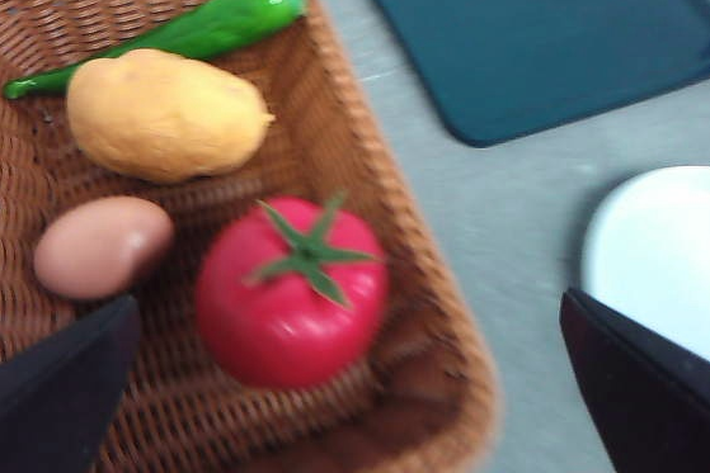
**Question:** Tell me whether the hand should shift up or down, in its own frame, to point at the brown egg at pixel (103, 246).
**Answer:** down

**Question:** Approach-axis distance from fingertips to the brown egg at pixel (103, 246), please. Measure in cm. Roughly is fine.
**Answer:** 12 cm

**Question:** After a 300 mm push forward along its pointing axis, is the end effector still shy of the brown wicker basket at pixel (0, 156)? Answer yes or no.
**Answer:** no

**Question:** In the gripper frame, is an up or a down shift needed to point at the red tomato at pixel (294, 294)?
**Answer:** down

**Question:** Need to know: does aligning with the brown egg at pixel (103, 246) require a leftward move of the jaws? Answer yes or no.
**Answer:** yes

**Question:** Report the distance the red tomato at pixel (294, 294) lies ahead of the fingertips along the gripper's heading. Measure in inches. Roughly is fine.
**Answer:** 3 in

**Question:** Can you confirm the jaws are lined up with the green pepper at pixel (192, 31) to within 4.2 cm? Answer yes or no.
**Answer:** no

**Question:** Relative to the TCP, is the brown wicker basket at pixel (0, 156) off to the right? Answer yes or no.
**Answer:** no

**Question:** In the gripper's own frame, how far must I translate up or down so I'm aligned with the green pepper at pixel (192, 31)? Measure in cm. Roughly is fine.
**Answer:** 3 cm up

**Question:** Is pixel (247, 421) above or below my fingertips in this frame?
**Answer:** below

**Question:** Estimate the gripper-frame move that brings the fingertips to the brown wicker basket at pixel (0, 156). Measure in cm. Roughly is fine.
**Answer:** 17 cm to the left, then 2 cm down, then 16 cm forward

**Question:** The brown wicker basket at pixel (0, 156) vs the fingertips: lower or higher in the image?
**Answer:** higher

